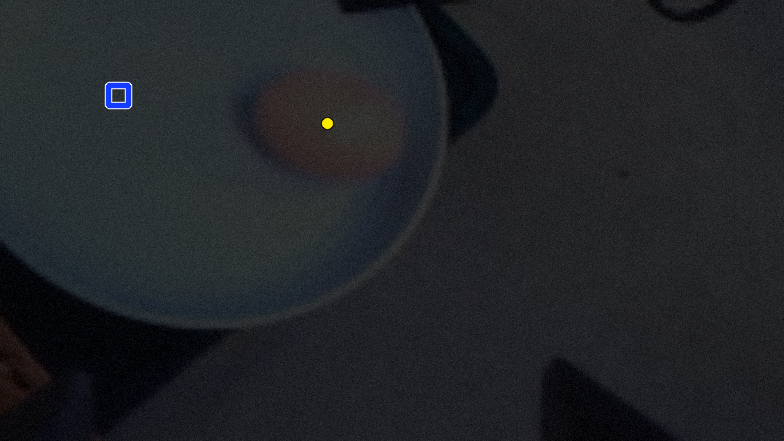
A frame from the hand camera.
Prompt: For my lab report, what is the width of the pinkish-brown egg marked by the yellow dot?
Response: The pinkish-brown egg marked by the yellow dot: about 6.3 centimetres.

